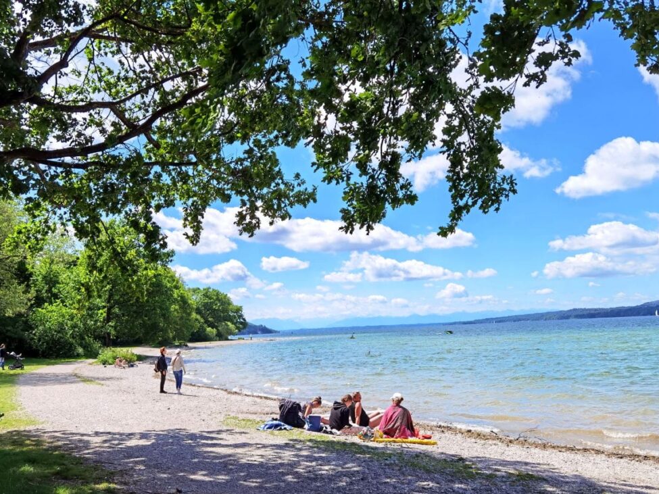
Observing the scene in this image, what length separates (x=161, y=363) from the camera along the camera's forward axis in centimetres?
2000

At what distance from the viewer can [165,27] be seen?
9325 millimetres

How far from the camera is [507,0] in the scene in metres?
4.23

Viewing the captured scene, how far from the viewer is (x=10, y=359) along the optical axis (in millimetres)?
36332

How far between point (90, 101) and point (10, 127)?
299cm

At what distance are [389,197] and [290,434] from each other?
7.89 meters

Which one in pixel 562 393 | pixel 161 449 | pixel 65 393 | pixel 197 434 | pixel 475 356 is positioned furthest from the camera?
pixel 475 356

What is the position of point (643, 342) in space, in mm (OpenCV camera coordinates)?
(35259, 10791, 53821)

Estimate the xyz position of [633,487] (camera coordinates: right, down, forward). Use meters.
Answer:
(5.33, 4.22, 8.39)

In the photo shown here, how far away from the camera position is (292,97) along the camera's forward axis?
6.77 meters

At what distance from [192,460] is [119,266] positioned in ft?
16.5

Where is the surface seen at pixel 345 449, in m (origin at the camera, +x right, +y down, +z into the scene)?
(0.36, 4.44, 10.44)

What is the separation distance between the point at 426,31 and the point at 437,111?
3.61 ft

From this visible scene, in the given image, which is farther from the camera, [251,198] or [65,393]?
[65,393]

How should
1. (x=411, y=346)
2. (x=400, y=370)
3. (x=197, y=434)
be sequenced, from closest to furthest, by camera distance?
1. (x=197, y=434)
2. (x=400, y=370)
3. (x=411, y=346)

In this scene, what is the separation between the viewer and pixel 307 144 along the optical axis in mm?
6821

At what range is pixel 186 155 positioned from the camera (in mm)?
10007

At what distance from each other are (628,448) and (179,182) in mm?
13356

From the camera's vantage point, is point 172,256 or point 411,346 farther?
point 411,346

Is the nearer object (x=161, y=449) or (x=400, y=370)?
(x=161, y=449)

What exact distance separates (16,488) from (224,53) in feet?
19.7

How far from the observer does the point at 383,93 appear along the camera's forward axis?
607cm

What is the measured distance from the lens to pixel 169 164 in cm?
905
